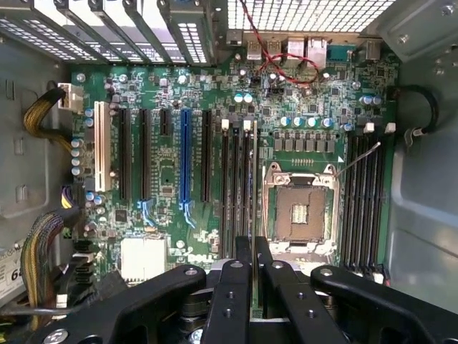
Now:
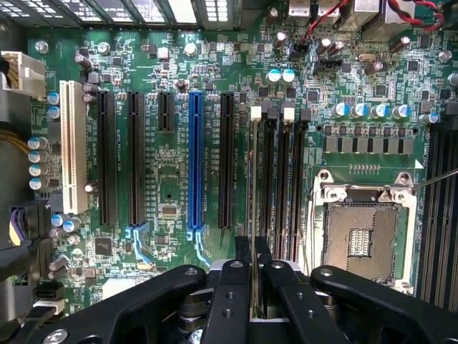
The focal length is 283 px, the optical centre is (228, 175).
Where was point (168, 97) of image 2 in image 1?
[167, 112]
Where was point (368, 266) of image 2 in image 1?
[306, 230]
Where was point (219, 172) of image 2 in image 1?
[201, 164]
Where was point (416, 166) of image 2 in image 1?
[339, 160]
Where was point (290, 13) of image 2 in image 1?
[248, 58]
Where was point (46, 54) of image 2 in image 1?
[83, 83]
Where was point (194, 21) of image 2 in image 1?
[184, 61]
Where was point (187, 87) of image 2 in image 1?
[179, 105]
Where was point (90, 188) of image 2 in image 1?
[113, 174]
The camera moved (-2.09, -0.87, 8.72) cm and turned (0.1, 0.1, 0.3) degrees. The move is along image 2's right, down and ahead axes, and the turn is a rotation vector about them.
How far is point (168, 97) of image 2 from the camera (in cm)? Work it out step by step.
Match in image 1: (167, 112)
Lens distortion: small
With the camera's turn undone = (167, 112) rotated by (-0.1, -0.1, -0.3) degrees = (166, 113)
Disparity in y = 113 - 97 = 16 px
Pixels from centre = 113 - 175 = -62 px
Depth = (focal length × move down - pixels from centre × move ahead) / disparity = (283 × (-0.87) - (-62) × 8.72) / 16 = (-246.21 - (-540.64)) / 16 = 294.43 / 16 = 18.4 cm
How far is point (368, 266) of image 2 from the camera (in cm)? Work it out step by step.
Match in image 1: (306, 230)
Lens distortion: small
With the camera's turn undone = (306, 230) rotated by (-0.1, -0.1, -0.3) degrees = (306, 230)
Disparity in x = 306 - 368 = -62 px
Pixels from centre = 306 - 228 = 78 px
Depth = (focal length × move right - pixels from centre × move ahead) / disparity = (283 × (-2.09) - 78 × 8.72) / (-62) = (-591.47 - 680.16) / (-62) = -1271.63 / (-62) = 20.5 cm
